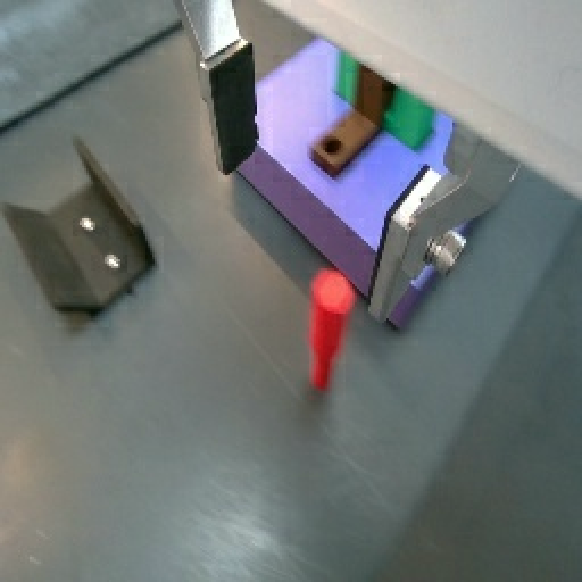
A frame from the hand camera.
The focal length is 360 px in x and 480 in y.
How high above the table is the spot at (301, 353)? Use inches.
about 0.0 in

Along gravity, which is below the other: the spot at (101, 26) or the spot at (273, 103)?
the spot at (101, 26)

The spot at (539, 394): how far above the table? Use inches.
about 1.5 in

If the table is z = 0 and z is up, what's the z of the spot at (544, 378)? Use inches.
about 1.4 in

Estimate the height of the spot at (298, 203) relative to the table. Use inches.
about 1.3 in

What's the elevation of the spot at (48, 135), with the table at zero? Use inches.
about 0.0 in

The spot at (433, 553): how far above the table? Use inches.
about 1.0 in

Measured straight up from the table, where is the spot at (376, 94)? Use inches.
about 3.4 in

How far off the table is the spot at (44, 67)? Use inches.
about 0.9 in

